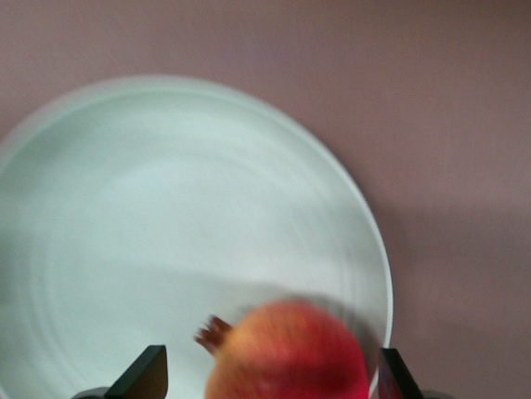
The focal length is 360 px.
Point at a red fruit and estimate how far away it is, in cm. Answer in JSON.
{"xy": [289, 381], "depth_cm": 15.8}
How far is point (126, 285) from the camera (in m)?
0.21
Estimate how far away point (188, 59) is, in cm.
19.1
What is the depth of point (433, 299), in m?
0.20
